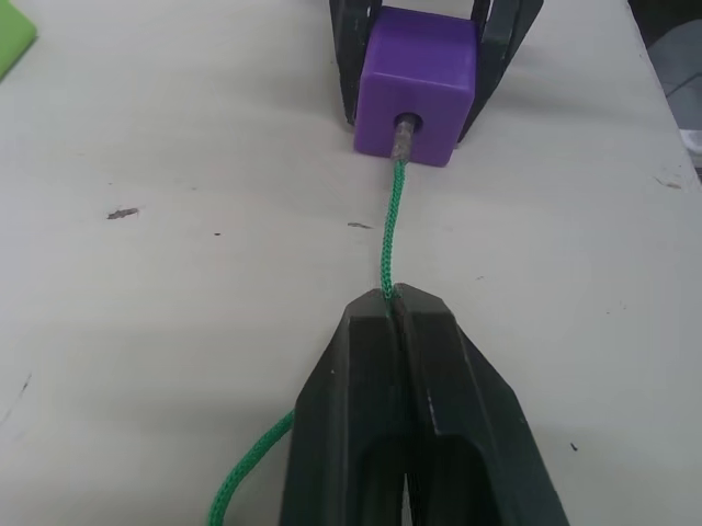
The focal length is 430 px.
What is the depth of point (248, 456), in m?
0.082
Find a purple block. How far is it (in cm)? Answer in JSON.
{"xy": [420, 55], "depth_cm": 10.6}
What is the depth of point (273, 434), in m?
0.084
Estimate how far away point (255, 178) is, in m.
0.119
